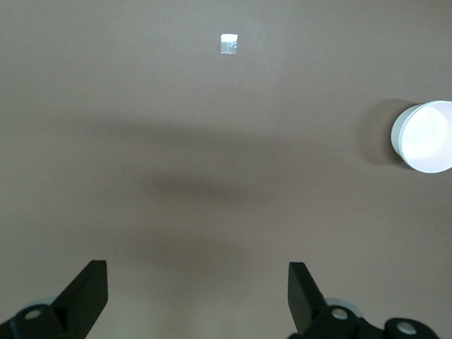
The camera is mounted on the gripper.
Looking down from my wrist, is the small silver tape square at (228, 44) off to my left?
no
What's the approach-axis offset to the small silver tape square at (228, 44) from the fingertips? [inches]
13.6 inches
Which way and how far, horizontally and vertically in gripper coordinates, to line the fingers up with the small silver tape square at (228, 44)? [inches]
1.0 inches right and 8.1 inches up
